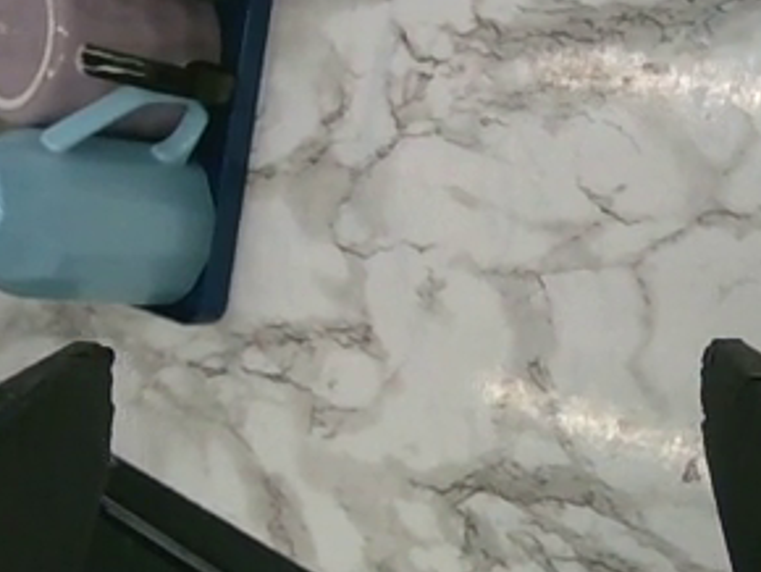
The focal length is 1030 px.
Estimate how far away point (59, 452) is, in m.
0.127
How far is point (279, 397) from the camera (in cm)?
48.2
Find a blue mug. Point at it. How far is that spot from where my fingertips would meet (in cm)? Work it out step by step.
Where the fingertips would meet: pixel (403, 362), depth ~ 14.9 cm
Blue mug: pixel (61, 213), depth ~ 43.6 cm
Forward = object depth - fingertip depth = 43.6 - 14.9 = 28.7 cm
Right of the fingertips ~ -15.7 cm
Down from the fingertips ~ -2.5 cm
Total distance = sqrt(forward**2 + right**2 + down**2) = sqrt(28.7**2 + (-15.7)**2 + (-2.5)**2) = 32.8 cm
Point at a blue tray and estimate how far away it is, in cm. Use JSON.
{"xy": [224, 153], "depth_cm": 49.4}
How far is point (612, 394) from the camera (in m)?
0.376
